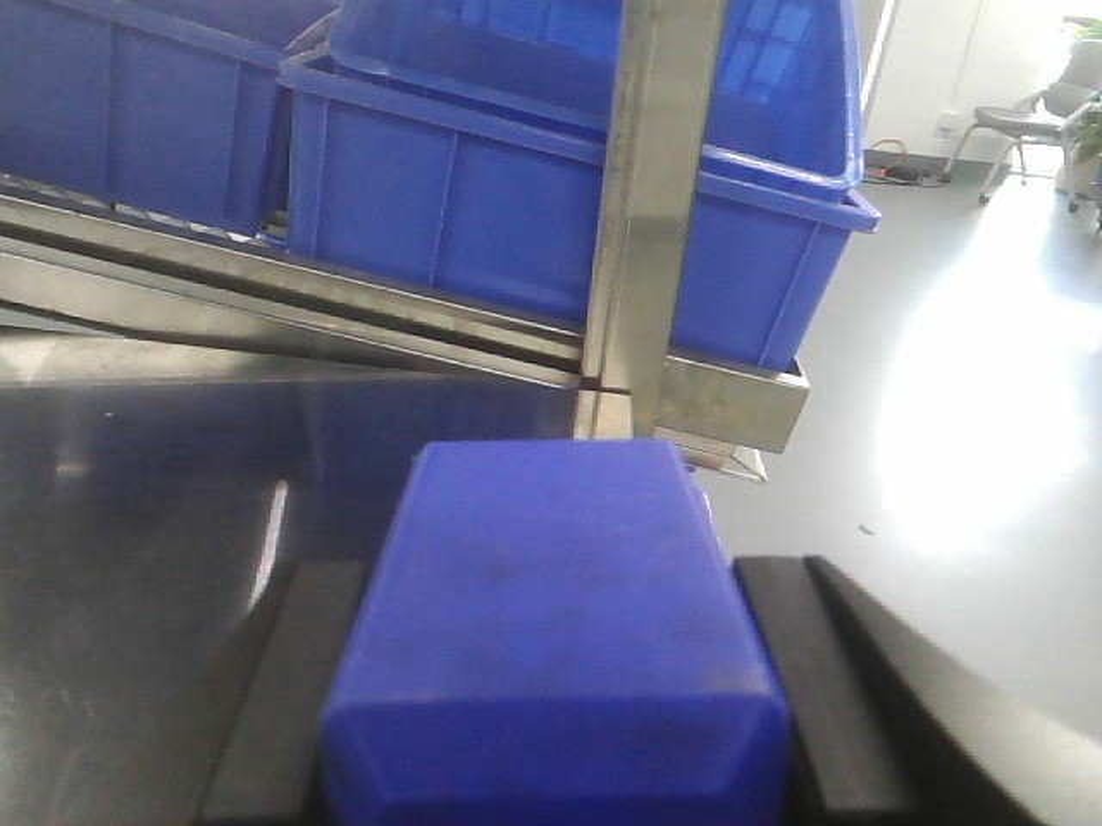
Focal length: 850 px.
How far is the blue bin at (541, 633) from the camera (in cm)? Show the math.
True size ≈ 4.0 cm
Endpoints: (352, 633), (758, 633)
Apparent size = 758 - 352 = 406 px
Distance = focal length · true size / apparent size = 850 · 4.0 / 406 = 8.4 cm
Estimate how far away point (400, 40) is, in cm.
80.9
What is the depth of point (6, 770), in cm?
33.2
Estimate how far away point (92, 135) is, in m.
0.719
